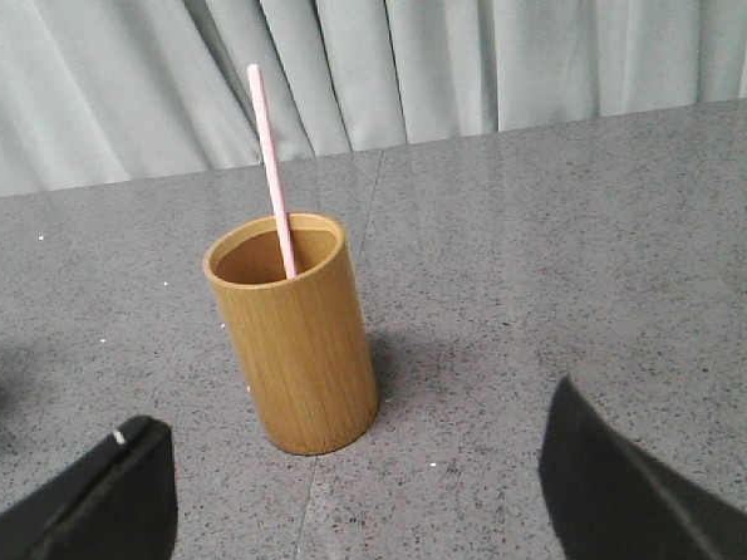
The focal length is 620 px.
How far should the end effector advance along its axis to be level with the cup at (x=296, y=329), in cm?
20 centimeters from the fingertips.
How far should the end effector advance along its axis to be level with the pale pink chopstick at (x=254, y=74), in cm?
28 centimeters from the fingertips.
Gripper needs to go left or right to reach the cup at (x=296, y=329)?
The cup at (x=296, y=329)? left.
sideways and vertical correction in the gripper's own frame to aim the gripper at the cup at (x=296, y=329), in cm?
The alignment correction needed for the cup at (x=296, y=329) in the end effector's frame is 3 centimeters to the left and 7 centimeters down.
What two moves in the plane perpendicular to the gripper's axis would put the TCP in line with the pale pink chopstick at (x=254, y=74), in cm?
You'd move 6 centimeters to the left and 6 centimeters up.
